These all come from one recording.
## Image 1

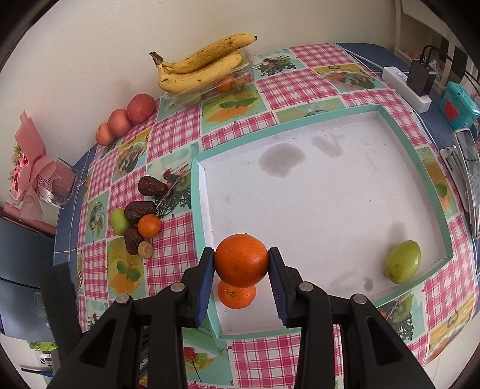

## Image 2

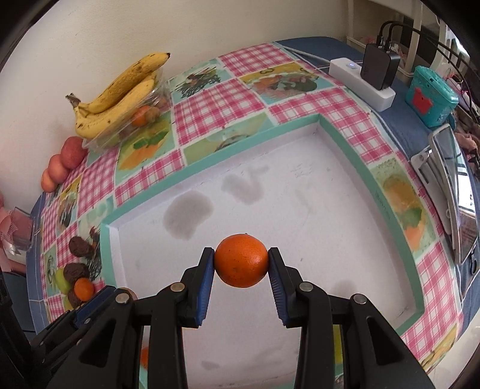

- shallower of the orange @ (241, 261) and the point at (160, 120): the orange @ (241, 261)
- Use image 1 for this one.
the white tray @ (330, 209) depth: 18.7 centimetres
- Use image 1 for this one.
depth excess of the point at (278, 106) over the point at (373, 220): 8.7 centimetres
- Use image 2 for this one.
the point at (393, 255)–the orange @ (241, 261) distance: 14.5 centimetres
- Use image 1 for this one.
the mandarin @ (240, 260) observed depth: 10.2 centimetres
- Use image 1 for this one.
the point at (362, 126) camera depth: 20.2 centimetres
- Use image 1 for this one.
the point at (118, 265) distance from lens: 26.3 centimetres
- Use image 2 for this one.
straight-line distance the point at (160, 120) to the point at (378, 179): 31.9 centimetres
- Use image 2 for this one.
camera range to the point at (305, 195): 16.6 centimetres
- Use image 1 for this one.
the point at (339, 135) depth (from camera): 21.0 centimetres
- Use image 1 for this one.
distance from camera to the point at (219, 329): 16.4 centimetres
